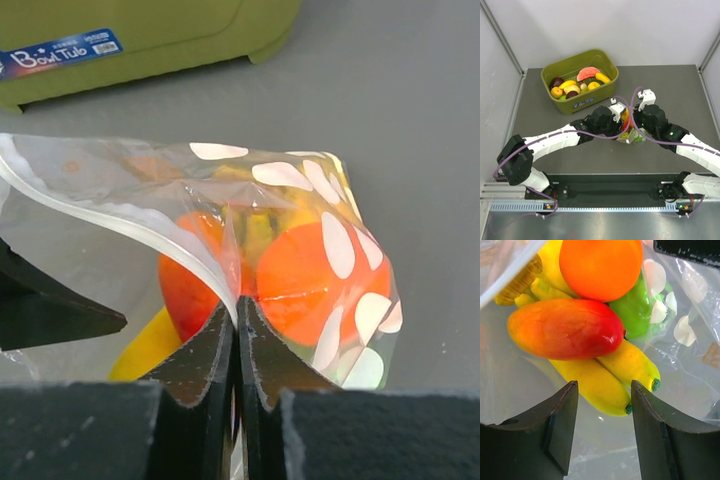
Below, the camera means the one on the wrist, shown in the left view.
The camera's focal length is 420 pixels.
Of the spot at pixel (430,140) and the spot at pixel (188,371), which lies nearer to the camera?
Pretty sure it's the spot at pixel (188,371).
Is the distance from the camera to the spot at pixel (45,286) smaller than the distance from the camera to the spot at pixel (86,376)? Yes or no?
yes
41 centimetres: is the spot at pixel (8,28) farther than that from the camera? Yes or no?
no
